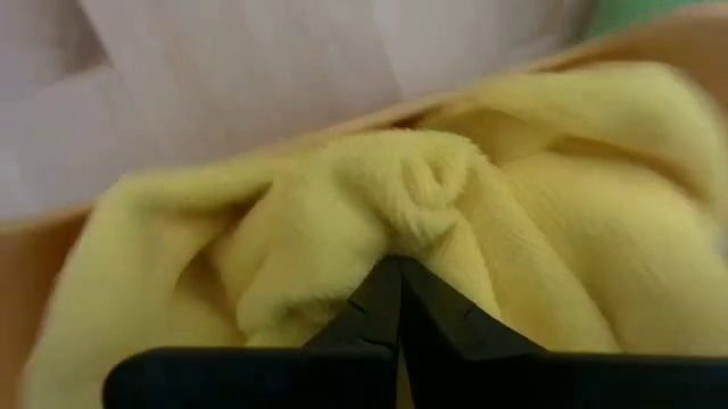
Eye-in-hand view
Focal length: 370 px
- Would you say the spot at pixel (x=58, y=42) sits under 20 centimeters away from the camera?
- Yep
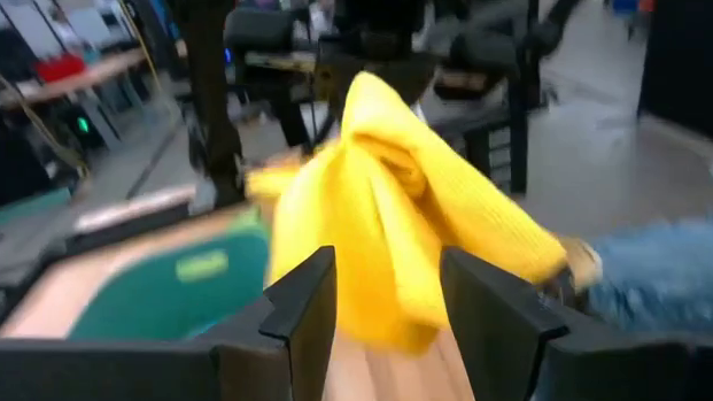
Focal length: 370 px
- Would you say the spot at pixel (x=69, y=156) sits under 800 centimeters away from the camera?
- Yep
